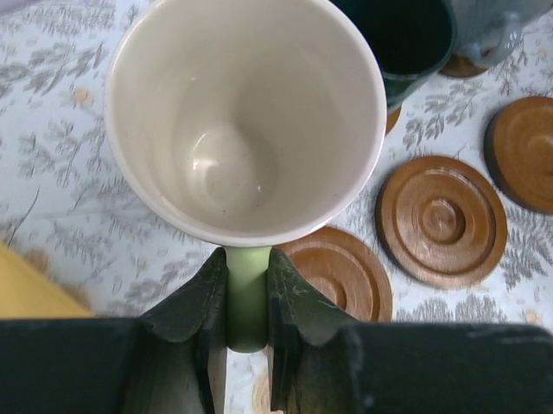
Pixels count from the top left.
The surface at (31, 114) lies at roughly 0.276 m from the camera.
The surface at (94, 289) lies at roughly 0.255 m from the camera.
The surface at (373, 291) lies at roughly 0.281 m from the camera.
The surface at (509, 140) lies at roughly 0.332 m from the camera.
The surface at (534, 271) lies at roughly 0.317 m from the camera.
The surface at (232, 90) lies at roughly 0.150 m from the camera.
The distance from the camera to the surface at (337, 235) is 0.284 m.
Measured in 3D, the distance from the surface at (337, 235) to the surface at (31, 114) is 0.252 m.
